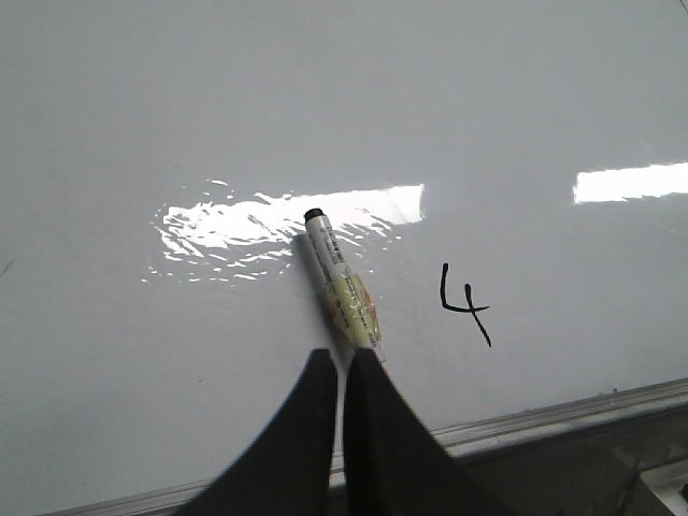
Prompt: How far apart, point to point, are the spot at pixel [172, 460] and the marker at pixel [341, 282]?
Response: Approximately 13.4 cm

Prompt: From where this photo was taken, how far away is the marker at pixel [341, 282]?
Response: Approximately 32.7 cm

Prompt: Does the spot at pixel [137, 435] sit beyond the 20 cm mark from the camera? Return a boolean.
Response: True

